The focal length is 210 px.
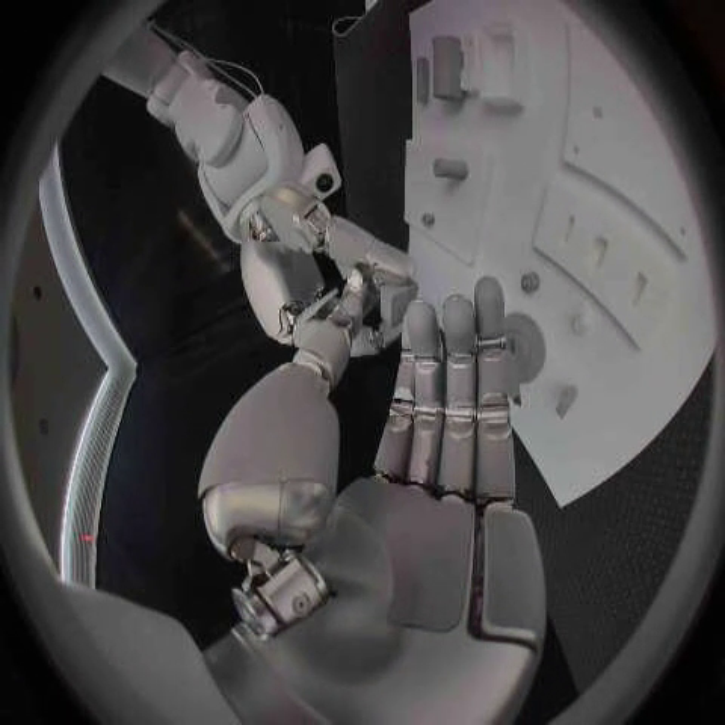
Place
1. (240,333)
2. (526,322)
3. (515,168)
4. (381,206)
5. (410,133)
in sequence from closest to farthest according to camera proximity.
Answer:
(515,168), (526,322), (410,133), (381,206), (240,333)

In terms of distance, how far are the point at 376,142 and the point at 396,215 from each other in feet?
0.42

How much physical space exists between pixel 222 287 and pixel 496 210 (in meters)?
1.50

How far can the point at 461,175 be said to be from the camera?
16.1 centimetres

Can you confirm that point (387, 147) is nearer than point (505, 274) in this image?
No

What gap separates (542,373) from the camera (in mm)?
159

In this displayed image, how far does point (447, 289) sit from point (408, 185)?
0.14 metres

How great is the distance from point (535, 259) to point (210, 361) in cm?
143.3

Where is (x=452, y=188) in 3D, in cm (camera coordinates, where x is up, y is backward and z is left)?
(15.5, -18.6, -9.5)

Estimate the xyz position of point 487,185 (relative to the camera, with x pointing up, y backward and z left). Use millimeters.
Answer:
(138, -152, -117)

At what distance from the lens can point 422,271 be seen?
0.32 m

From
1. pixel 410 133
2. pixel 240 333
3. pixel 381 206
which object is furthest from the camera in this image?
pixel 240 333

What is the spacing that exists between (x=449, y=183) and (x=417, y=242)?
4.75 inches

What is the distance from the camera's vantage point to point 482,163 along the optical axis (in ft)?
0.46

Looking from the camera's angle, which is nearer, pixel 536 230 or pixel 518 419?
pixel 536 230

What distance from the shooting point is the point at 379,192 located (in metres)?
0.38

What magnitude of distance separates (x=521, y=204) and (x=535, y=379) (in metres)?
0.14

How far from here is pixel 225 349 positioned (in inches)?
43.32

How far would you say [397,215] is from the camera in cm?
34.4

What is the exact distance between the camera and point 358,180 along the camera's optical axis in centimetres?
44.9

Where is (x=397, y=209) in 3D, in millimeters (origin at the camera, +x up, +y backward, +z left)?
(224, -336, -57)

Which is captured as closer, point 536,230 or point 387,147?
point 536,230

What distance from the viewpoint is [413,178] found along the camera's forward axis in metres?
0.24
